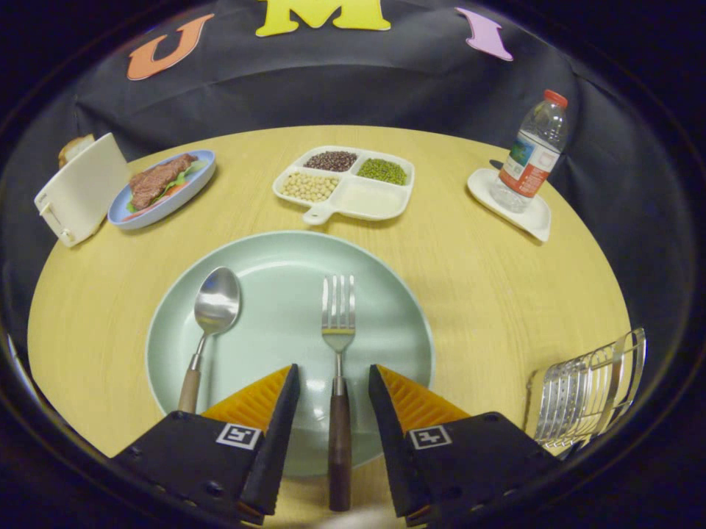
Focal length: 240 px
The depth gap between the fork near (338, 345) and the farther green plate near (277, 257) is four centimetres.
The estimated depth of the spoon near (209, 323) from the camera is fifteen centimetres.
From the lens, the point at (317, 392) is about thirteen centimetres away.
